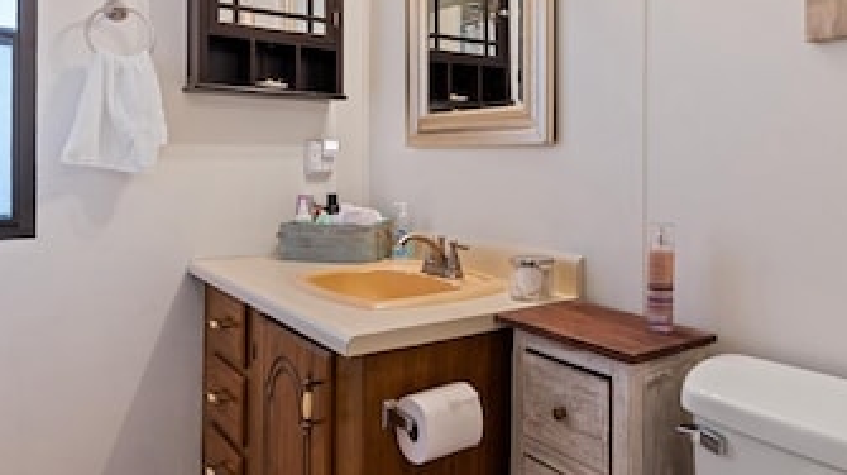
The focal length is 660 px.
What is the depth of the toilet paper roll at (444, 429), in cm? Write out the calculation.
Edges: (397, 436), (483, 410)
Actual size ≈ 17.7 cm
Apparent size = √((483 - 397)² + (436 - 410)²) = 90 px
Distance from the camera = focal length × actual size / apparent size = 660 × 17.7 / 90 = 129.8 cm
